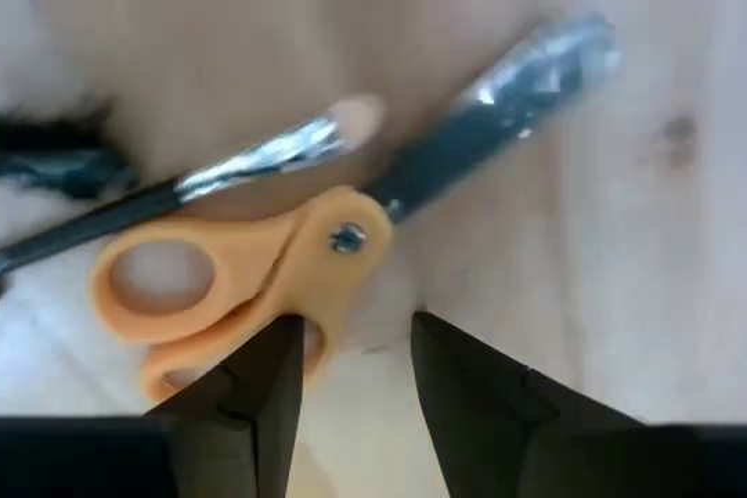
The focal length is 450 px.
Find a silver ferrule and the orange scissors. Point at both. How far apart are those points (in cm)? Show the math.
Silver ferrule: at (306, 145), depth ≈ 8.2 cm
Orange scissors: at (293, 260), depth ≈ 9.1 cm
Difference across the image ≈ 2.1 cm
Depth difference = 9.1 − 8.2 = 0.9 cm
Distance = √(difference across the image² + depth difference²) = √(2.1² + 0.9²) = 2.3 cm
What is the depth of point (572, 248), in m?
0.098
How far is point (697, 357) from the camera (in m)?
0.115
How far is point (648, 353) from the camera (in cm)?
11.4
